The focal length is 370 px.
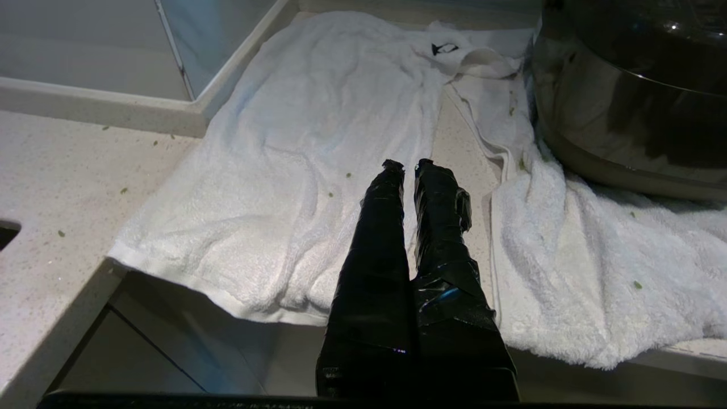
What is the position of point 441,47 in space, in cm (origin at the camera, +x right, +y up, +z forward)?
(12.1, 25.3, 57.0)

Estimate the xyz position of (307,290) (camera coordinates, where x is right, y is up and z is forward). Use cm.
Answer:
(-5.0, -7.2, 33.8)

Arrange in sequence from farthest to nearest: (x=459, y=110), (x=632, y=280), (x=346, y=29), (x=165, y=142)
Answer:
1. (x=346, y=29)
2. (x=459, y=110)
3. (x=165, y=142)
4. (x=632, y=280)

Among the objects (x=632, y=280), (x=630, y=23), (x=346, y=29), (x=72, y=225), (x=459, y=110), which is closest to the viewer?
(x=630, y=23)

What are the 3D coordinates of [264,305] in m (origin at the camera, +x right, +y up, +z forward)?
(-0.089, -0.086, 0.337)

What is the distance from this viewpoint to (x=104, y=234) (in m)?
0.368

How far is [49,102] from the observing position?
467mm

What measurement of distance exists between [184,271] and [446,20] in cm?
62.1

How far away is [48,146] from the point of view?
44.8 cm

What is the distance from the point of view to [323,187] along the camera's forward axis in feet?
1.351

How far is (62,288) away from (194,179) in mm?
154

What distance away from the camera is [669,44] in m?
0.284

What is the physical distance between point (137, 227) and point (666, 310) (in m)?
0.492

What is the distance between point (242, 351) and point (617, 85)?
602 millimetres

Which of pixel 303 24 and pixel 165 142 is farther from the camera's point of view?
pixel 303 24

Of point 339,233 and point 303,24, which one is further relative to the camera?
point 303,24

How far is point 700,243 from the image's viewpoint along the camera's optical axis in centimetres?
37.2

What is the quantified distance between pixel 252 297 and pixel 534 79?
1.373 feet

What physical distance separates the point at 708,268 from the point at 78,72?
71.2cm

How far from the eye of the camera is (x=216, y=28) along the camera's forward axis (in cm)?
47.1

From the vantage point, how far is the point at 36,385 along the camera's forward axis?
301mm

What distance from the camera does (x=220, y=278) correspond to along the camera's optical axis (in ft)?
1.130

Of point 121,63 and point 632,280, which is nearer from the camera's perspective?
point 632,280
